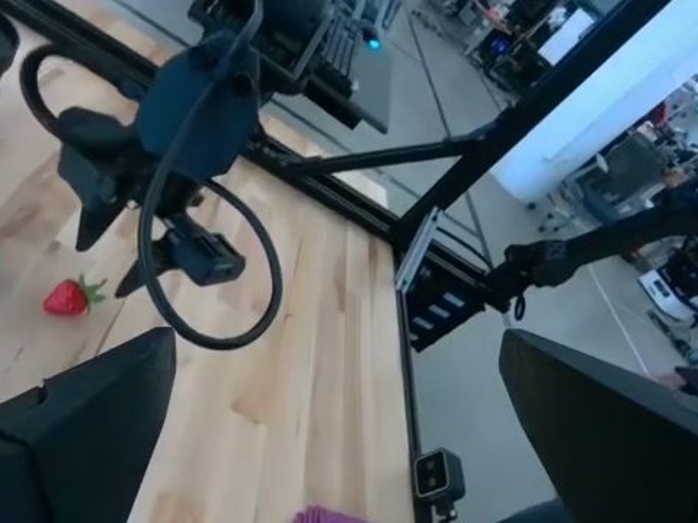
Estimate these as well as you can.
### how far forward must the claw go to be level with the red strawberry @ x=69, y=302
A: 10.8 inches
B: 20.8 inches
A

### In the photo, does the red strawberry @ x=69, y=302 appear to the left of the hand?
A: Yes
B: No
A

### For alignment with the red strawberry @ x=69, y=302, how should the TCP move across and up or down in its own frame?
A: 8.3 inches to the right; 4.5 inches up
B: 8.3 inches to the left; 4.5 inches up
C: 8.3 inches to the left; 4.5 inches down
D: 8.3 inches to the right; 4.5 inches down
C

